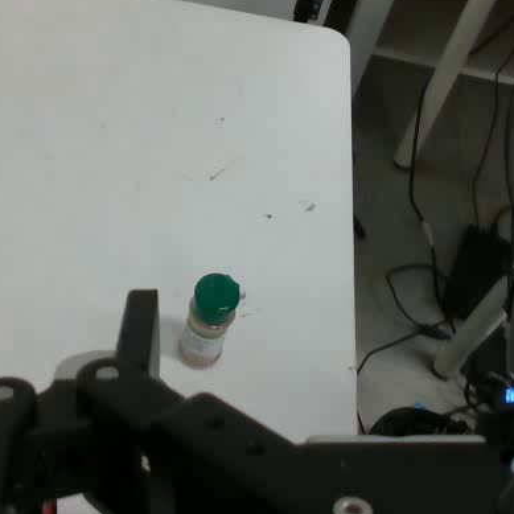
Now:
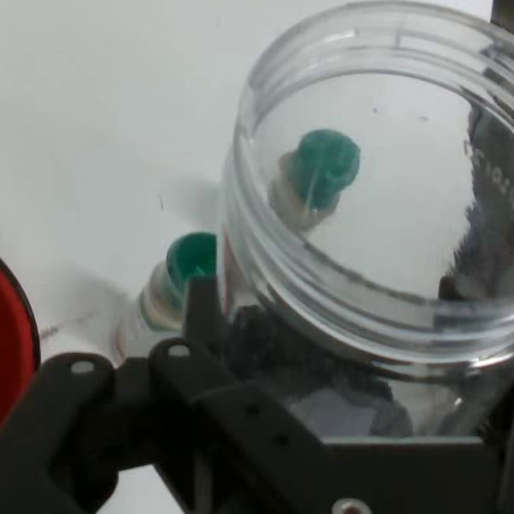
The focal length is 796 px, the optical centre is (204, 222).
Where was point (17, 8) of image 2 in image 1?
out of view
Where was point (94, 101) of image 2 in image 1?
[58, 279]
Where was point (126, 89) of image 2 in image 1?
[79, 263]
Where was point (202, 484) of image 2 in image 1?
on the gripper
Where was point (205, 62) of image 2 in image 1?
[133, 223]
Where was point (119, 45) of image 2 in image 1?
[68, 231]
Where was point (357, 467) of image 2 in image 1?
on the gripper
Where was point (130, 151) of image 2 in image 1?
[91, 309]
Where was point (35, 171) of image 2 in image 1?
[27, 346]
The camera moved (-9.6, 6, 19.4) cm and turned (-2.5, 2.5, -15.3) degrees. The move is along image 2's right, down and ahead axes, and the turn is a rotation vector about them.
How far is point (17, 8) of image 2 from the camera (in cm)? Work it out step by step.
In image 1: out of view, so can't triangulate
Depth ≈ 54.0 cm
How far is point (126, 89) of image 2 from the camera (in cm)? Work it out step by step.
In image 1: (79, 263)
Lens distortion: small
Corrected for the turn = (79, 263) rotated by (2.5, -2.5, 15.3) degrees = (42, 190)
Shift in y = 190 − 89 = 101 px
Pixels from centre = 190 − 222 = -32 px
Depth = (focal length × move down − pixels from centre × move ahead) ÷ shift = (796 × 6 − (-32) × 19.4) ÷ 101 = (4776 − (-620.8)) ÷ 101 = 5396.8 ÷ 101 = 53.4 cm
